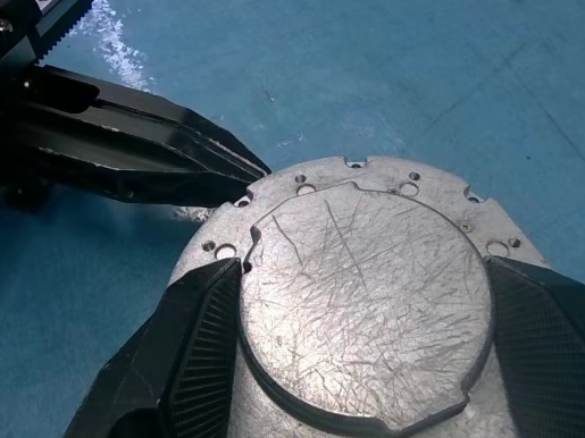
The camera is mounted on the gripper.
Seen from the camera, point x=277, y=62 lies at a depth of 21.3 centimeters.
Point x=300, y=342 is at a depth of 9.1 centimeters.
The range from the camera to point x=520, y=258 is 10.4 centimeters.
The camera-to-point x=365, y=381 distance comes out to 8.4 centimeters.
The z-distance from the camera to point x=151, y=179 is 12.8 centimeters.
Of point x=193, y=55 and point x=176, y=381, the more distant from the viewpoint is point x=193, y=55.
